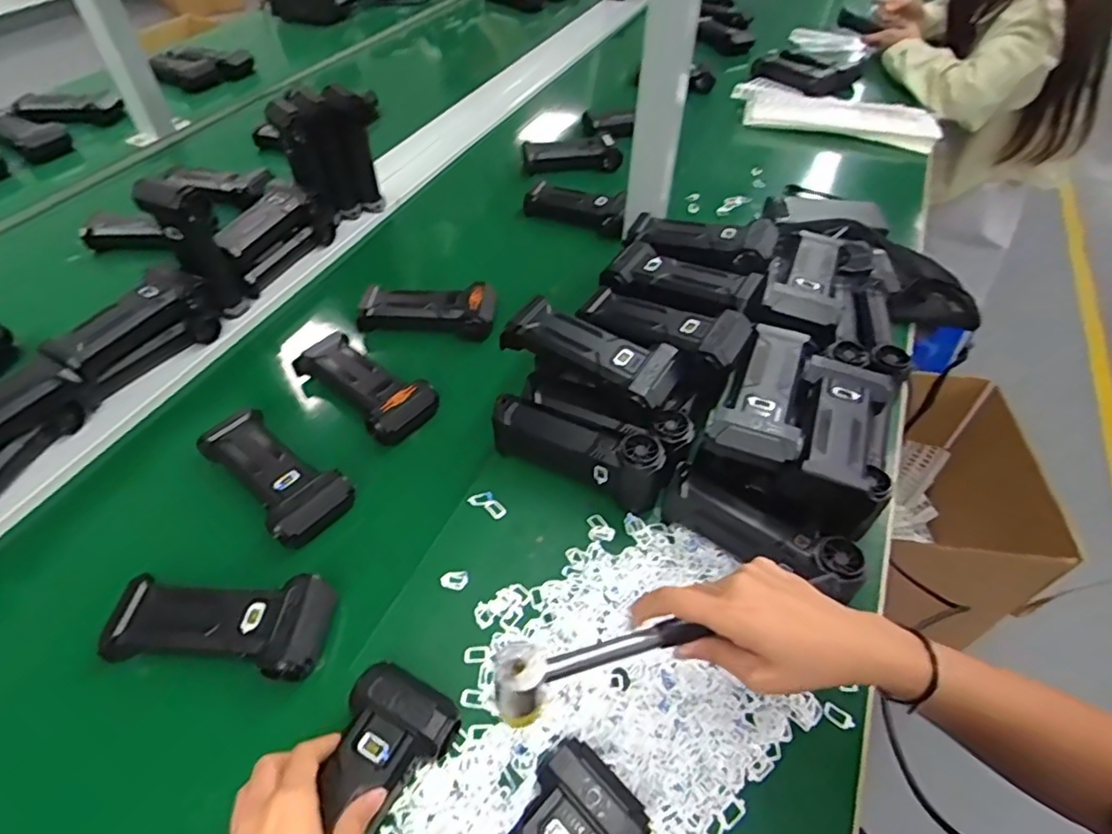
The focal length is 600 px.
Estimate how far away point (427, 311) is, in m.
0.685
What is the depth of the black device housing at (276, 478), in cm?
55.1
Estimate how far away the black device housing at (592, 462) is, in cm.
53.8
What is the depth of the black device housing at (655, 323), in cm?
55.7
